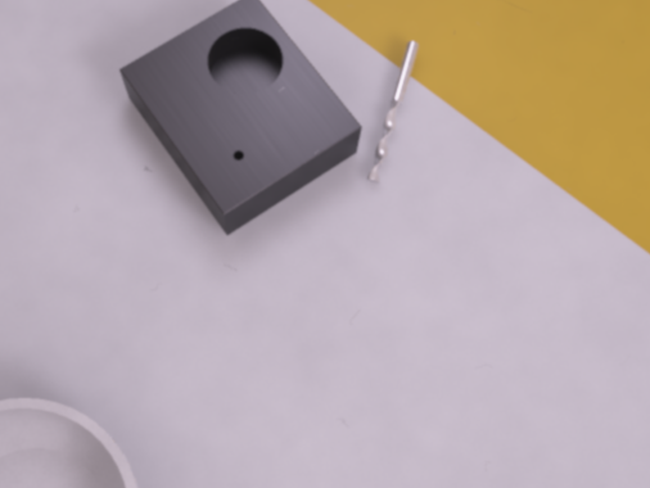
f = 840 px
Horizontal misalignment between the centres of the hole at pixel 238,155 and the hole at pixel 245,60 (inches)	1.8
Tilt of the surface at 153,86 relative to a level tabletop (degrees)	0
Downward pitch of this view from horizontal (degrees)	71
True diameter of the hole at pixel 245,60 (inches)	1.3
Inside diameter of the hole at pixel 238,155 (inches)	0.2
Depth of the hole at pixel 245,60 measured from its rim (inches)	0.6
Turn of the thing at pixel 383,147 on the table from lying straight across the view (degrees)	74
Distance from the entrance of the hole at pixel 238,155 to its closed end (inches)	0.2
